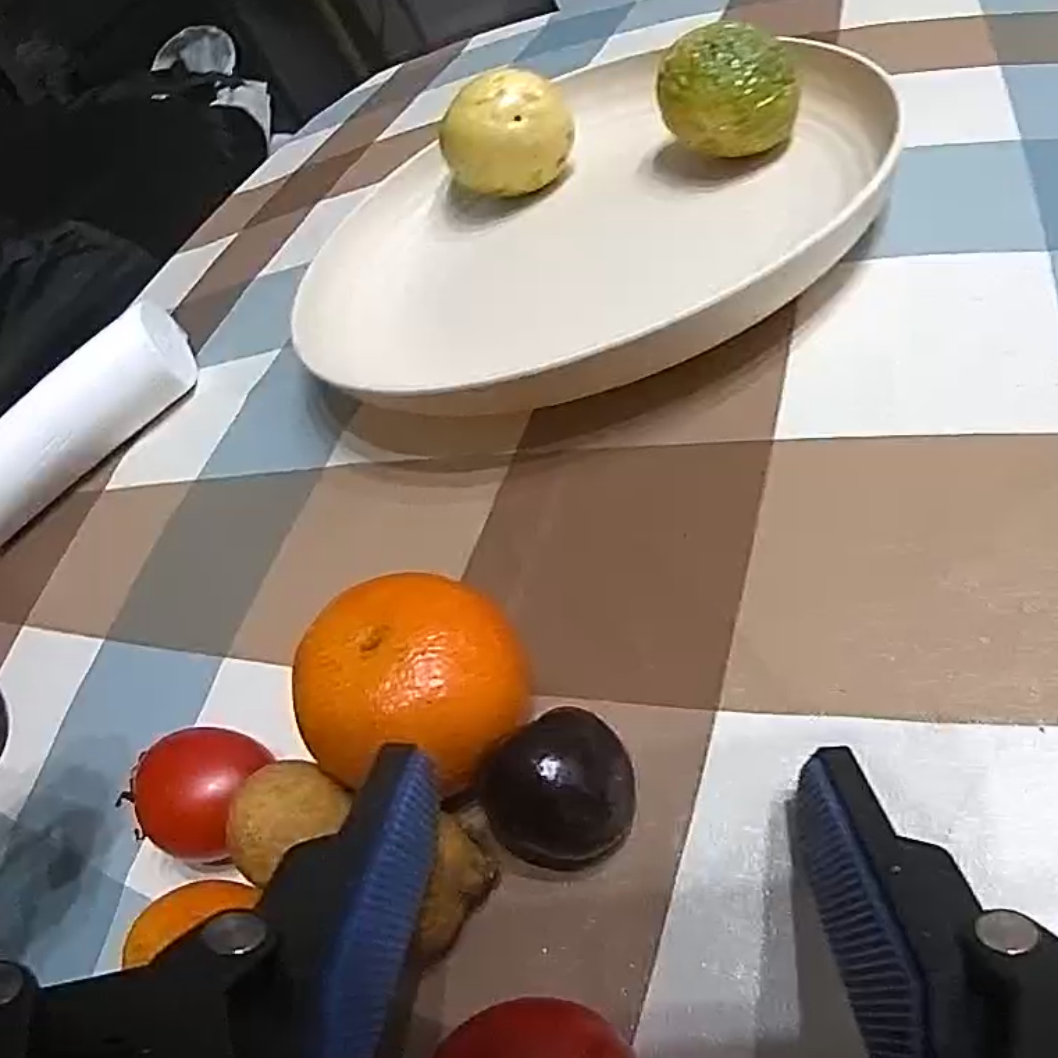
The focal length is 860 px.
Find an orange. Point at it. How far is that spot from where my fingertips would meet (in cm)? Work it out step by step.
Where the fingertips would meet: pixel (620, 796), depth ≈ 12.9 cm
Orange: pixel (414, 656), depth ≈ 14.6 cm
Ahead = object depth - fingertip depth = 14.6 - 12.9 = 1.7 cm
Right of the fingertips ≈ -3.6 cm
Down from the fingertips ≈ -2.0 cm
Straight-line distance = √(ahead² + right² + down²) = √(1.7² + (-3.6)² + (-2.0)²) = 4.5 cm
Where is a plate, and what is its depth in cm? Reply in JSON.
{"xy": [445, 299], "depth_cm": 28.2}
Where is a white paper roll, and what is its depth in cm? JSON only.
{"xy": [128, 374], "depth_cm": 30.9}
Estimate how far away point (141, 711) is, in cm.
21.9
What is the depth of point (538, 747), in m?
0.14
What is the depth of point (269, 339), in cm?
33.2
